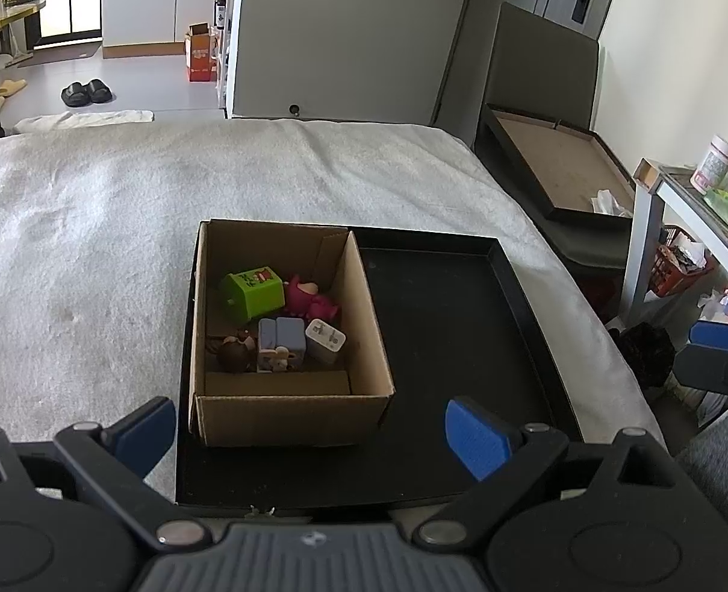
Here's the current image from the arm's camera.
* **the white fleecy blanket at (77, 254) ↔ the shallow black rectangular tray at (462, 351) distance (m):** 0.459
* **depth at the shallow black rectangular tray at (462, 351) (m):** 0.477
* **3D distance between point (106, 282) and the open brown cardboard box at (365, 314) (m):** 0.285
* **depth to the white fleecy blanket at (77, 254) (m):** 0.449
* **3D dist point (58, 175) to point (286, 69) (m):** 1.178
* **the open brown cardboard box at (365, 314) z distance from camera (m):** 0.379
